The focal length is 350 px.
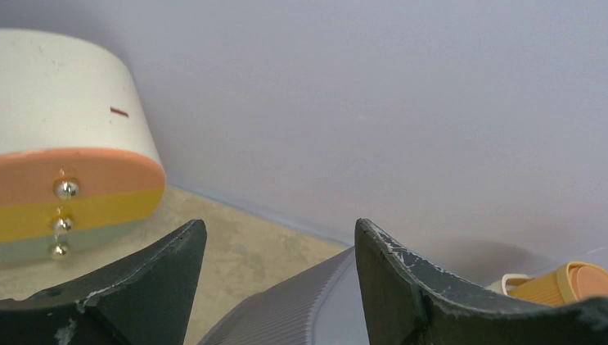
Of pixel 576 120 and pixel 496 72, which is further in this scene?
pixel 576 120

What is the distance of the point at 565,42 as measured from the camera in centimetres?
44.0

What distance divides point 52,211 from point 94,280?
1.217 feet

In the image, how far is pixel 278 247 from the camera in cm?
69.8

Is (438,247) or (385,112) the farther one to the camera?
(438,247)

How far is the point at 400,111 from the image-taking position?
52.8 centimetres

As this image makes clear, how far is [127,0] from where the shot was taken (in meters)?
0.408

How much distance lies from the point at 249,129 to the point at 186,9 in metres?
0.197

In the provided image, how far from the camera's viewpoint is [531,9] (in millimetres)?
411

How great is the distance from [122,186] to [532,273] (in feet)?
3.243

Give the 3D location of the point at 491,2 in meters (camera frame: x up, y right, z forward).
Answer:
(0.197, 0.218, 0.406)

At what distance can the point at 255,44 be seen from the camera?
0.450m

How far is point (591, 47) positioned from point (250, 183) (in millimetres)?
540

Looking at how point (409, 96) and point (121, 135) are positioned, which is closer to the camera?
point (121, 135)

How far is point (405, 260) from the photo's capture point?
0.321 feet

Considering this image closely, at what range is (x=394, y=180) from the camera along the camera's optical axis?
648 millimetres

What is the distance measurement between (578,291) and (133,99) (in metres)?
0.751

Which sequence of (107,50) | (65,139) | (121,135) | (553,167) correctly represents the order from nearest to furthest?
(65,139)
(121,135)
(107,50)
(553,167)

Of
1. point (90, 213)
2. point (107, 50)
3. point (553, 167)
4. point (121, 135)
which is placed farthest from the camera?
point (553, 167)

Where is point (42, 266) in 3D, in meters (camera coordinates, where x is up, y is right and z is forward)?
(-0.129, -0.359, 0.476)

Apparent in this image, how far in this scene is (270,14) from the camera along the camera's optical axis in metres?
0.421

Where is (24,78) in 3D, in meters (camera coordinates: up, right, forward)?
(0.094, -0.280, 0.344)

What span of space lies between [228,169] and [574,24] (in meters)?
0.533
